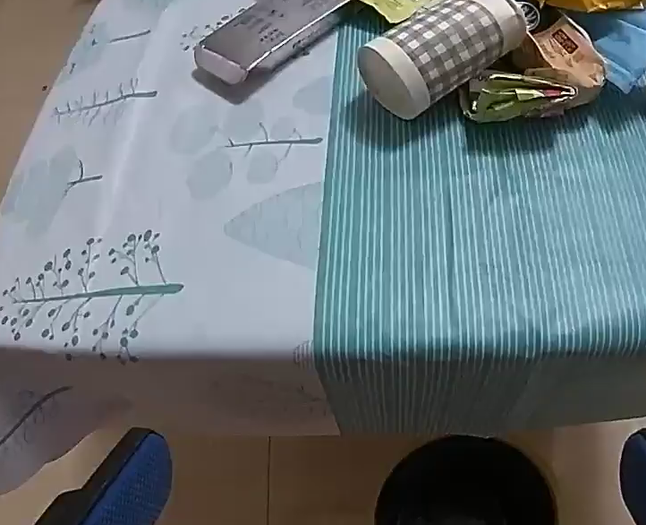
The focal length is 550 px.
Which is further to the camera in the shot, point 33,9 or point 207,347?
point 33,9

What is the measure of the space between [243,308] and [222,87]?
6.80 inches

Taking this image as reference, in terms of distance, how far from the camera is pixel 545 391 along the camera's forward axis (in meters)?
0.283

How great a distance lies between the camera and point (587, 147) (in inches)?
11.93

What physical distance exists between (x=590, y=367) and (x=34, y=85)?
5.785 ft

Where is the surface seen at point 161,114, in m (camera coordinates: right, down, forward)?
(-0.114, -0.103, 0.365)

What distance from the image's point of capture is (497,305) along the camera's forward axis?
0.262 metres

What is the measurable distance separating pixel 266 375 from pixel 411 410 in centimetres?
9.0

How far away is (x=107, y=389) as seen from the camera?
1.032ft

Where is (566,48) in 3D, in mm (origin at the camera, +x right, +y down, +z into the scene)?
(151, -137, 306)

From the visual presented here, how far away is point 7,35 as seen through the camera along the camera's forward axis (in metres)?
1.743

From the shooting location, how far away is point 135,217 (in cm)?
32.2

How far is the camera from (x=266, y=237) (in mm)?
301

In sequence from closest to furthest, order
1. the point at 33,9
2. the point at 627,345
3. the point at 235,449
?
the point at 627,345 → the point at 235,449 → the point at 33,9

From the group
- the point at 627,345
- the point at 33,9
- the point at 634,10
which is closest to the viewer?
the point at 627,345

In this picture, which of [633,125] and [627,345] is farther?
[633,125]

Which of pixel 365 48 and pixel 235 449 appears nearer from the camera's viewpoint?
pixel 365 48

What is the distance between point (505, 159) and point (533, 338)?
11.2 centimetres

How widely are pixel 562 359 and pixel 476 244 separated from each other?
75 millimetres

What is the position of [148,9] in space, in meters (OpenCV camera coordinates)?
(-0.162, -0.225, 0.441)

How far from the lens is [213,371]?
0.283 metres

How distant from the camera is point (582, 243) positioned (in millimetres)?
273

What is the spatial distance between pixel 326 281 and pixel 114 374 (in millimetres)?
135
